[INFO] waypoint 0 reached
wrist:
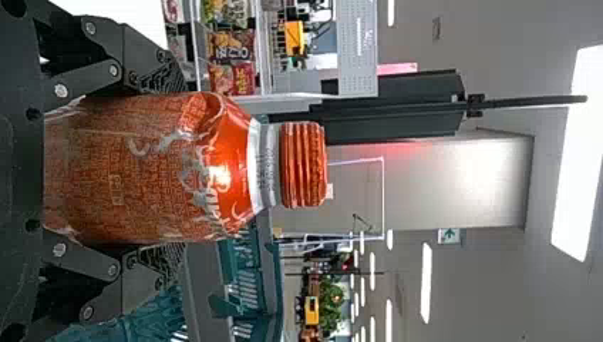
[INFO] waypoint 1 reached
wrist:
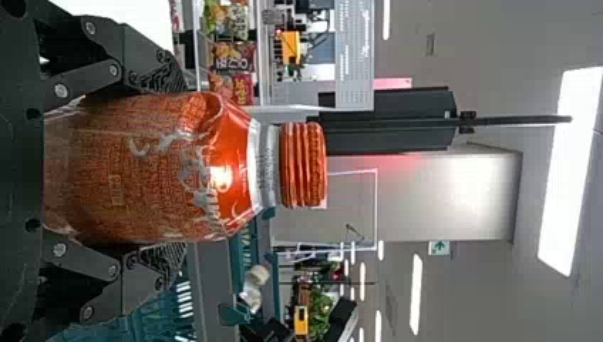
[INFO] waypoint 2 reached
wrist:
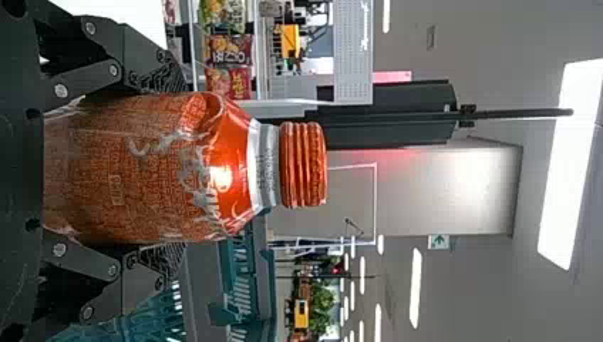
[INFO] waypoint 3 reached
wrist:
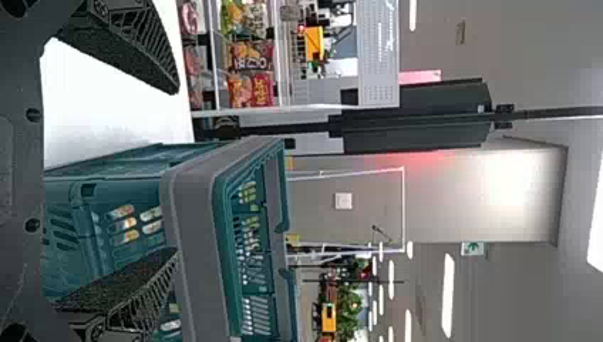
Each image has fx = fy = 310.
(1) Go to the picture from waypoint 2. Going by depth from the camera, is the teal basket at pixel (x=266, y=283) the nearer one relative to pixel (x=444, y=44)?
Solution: yes
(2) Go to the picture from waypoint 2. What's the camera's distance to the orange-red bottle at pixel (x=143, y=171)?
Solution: 0.4 ft
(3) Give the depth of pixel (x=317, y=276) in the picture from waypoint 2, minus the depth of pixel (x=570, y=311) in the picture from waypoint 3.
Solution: 17.6 ft
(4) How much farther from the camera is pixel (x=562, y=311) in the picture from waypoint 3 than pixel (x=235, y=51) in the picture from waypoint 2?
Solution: 2.4 ft
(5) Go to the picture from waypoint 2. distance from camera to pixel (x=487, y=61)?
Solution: 9.4 ft
